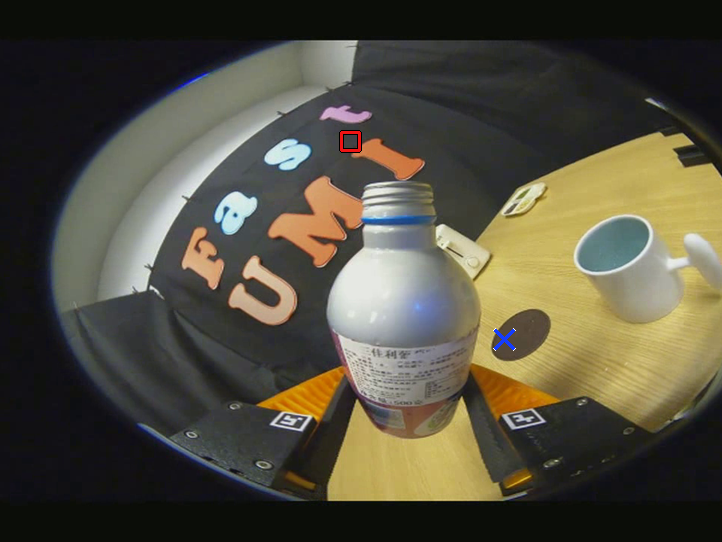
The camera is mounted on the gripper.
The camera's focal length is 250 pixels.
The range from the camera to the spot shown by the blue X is 9.5 inches.
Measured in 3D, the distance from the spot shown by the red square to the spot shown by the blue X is 30.3 inches.
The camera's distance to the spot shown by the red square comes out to 27.7 inches.
